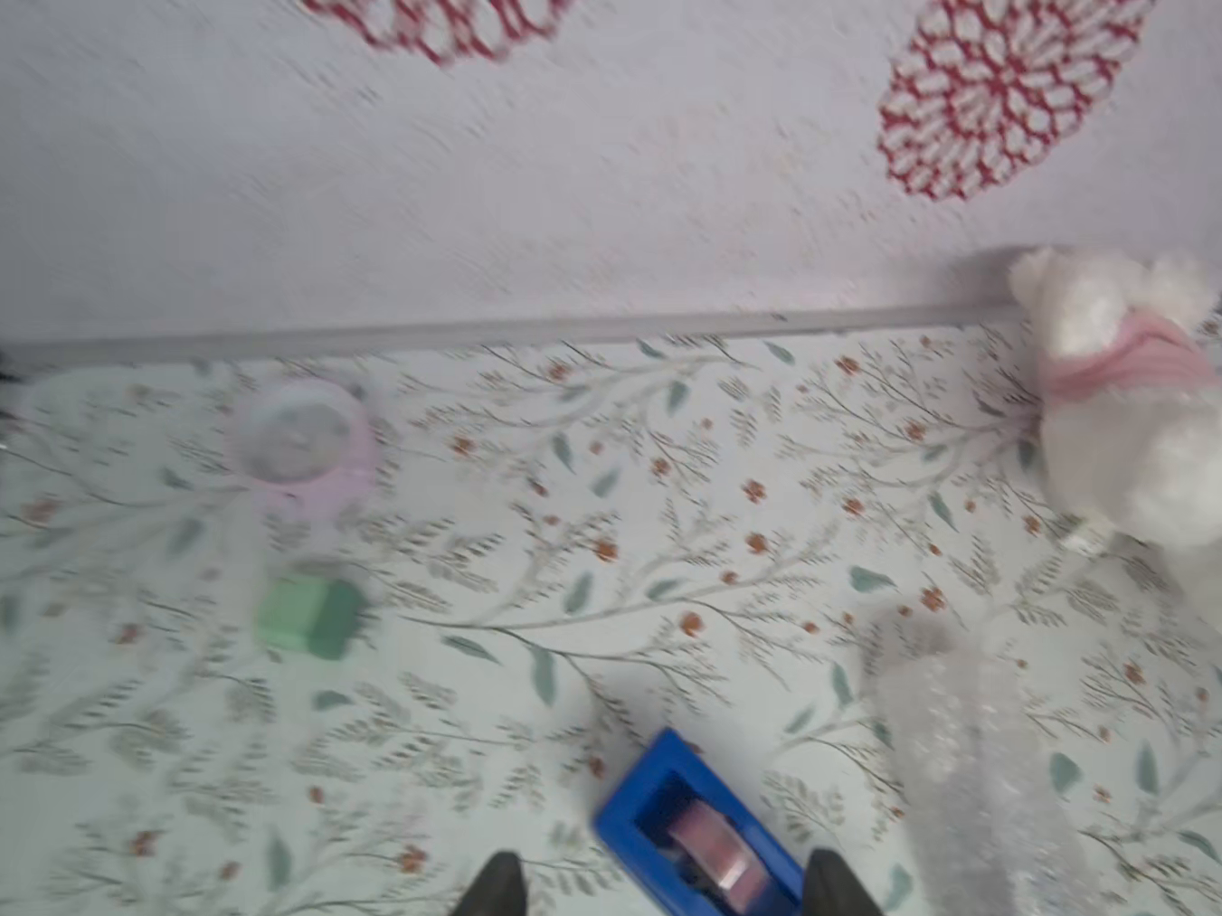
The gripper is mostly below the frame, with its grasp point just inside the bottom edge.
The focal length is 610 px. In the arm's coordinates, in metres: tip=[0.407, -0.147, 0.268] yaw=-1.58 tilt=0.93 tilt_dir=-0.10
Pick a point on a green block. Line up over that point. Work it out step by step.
Green block: pixel (309, 615)
Where the gripper would land: (625, 861)
Gap right in the picture: about -0.180 m
Gap up in the picture: about 0.118 m
Picture right, in the arm's axes = (cos(yaw), sin(yaw)) = (cos(-1.58), sin(-1.58)) = (-0.009, -1.000)
Picture up, in the arm's axes = (-sin(yaw), cos(yaw)) = (1.000, -0.009)
Move = gap right * picture right + gap up * picture up = -0.180 * (-0.009, -1.000) + 0.118 * (1.000, -0.009) = (0.120, 0.179) m
New position = tip + move = (0.407, -0.147) + (0.120, 0.179) = (0.527, 0.032) m
Distance to move = sqrt(0.120^2 + 0.179^2) = 0.216 m
Lined up to begin with (within 0.02 m)? 0.216 >= 0.02, so no
